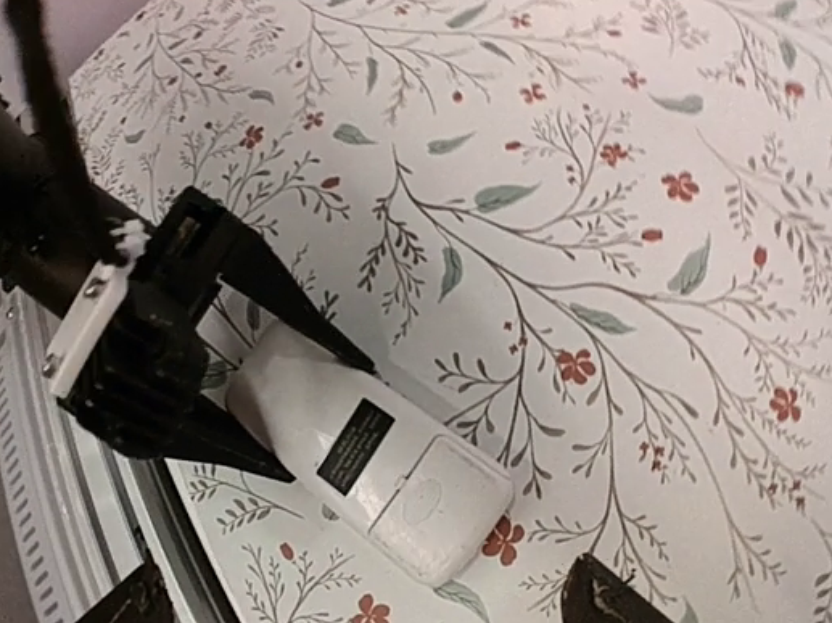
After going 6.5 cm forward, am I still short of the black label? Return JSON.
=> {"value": true}
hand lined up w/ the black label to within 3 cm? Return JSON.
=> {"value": false}
